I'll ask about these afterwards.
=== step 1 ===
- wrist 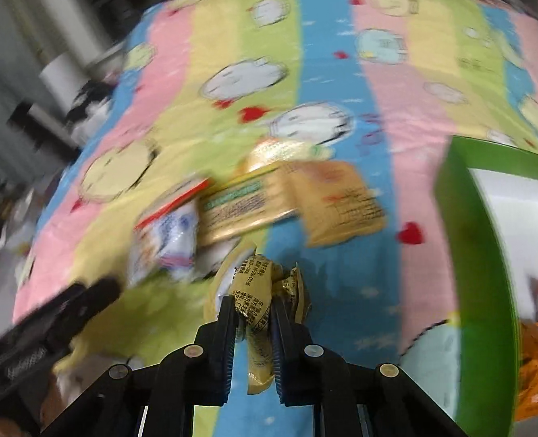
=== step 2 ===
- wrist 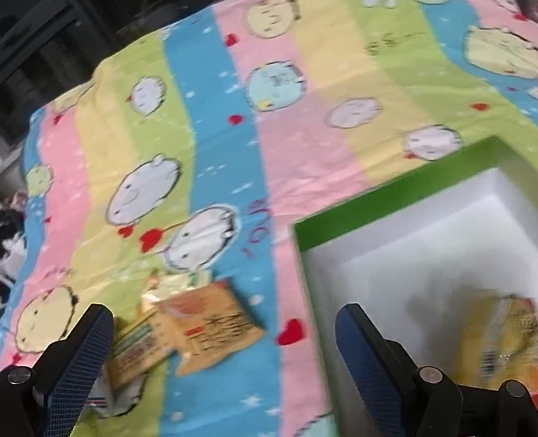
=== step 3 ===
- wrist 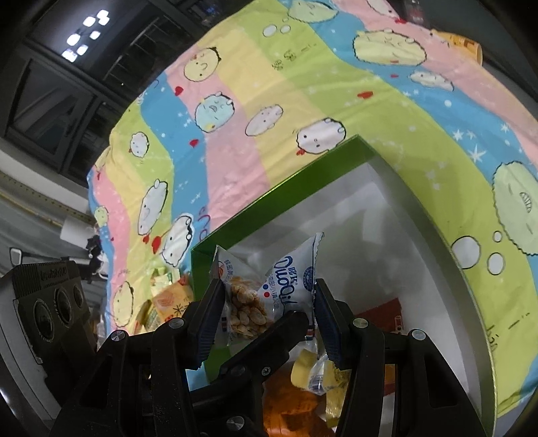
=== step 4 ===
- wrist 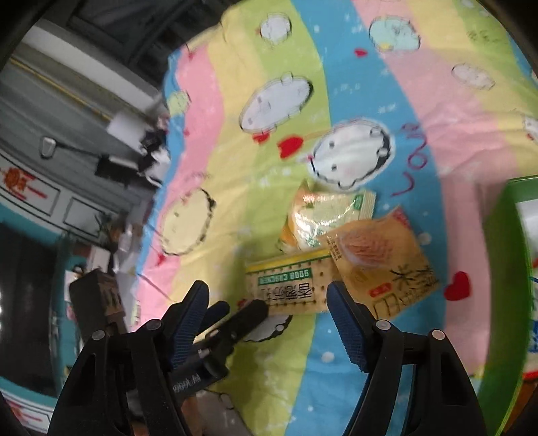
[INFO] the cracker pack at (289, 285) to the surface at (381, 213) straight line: 11.0 centimetres
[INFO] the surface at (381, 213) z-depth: 17.5 centimetres
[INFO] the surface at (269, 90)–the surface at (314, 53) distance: 13.0 centimetres
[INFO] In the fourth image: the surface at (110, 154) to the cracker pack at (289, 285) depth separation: 79.2 centimetres
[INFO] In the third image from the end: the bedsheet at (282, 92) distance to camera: 56.0 centimetres
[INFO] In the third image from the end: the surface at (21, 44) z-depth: 88.5 centimetres
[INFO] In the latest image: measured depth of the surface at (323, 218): 18.1 centimetres
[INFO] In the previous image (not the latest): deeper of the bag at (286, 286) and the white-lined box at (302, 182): The white-lined box
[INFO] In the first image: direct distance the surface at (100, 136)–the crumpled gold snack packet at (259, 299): 50.8 centimetres
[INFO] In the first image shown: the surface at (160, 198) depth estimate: 23.6 centimetres
